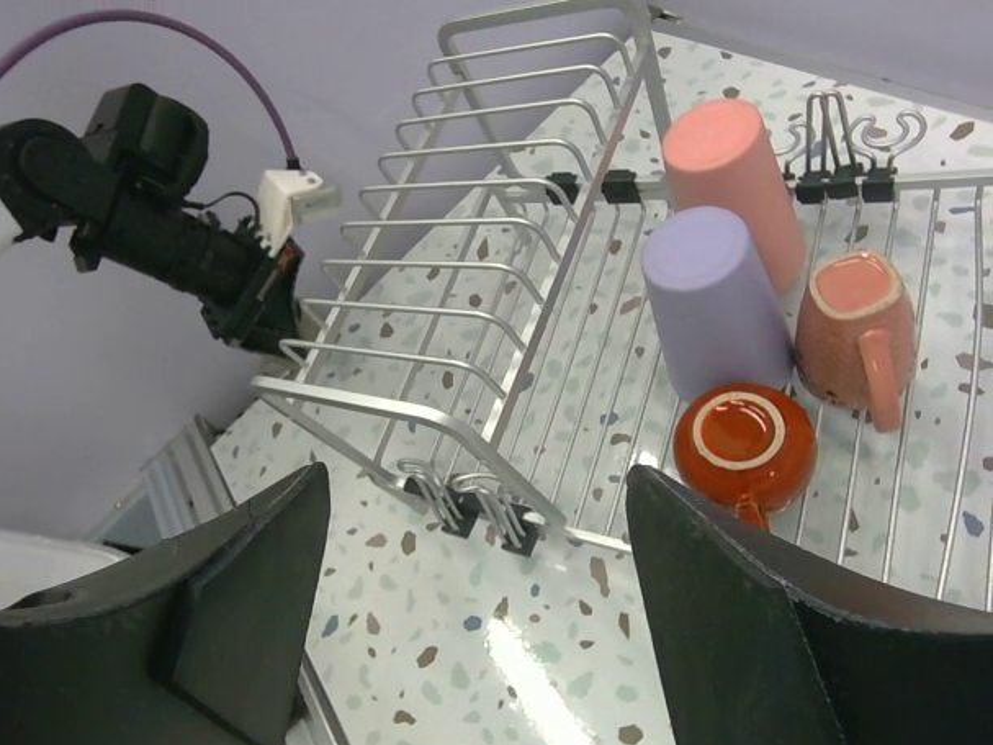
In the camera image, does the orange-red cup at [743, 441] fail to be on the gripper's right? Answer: no
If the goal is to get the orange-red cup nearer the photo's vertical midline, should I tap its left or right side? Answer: right
